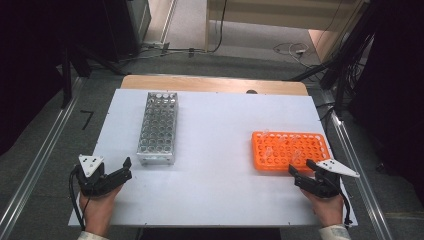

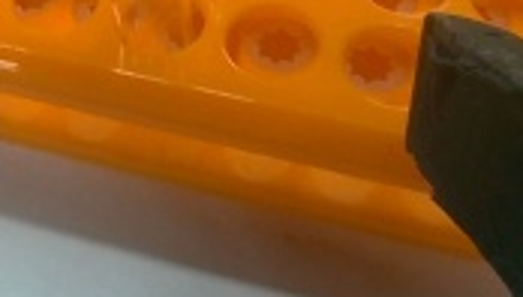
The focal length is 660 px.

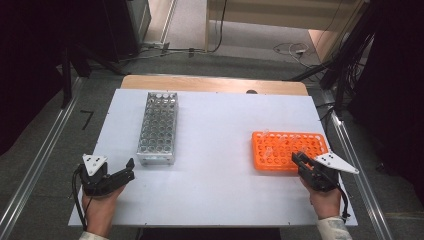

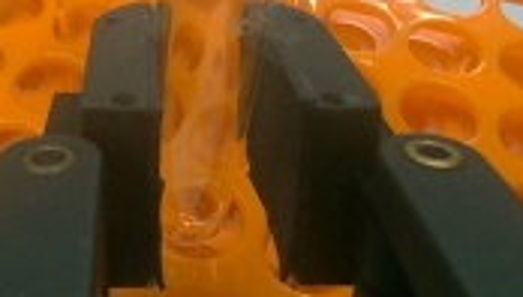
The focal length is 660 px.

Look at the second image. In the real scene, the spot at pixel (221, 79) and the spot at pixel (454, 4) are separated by 5.0 centimetres, point to point.
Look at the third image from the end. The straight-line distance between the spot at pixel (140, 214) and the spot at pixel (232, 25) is 5.7 centimetres.
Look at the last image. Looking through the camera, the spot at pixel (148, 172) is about 7.9 centimetres away.
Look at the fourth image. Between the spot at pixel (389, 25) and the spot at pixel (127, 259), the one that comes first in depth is the spot at pixel (127, 259).
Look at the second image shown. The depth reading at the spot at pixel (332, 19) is 12.9 centimetres.
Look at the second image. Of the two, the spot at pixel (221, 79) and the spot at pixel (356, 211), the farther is the spot at pixel (356, 211).
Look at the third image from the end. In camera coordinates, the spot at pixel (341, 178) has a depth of 14.1 centimetres.
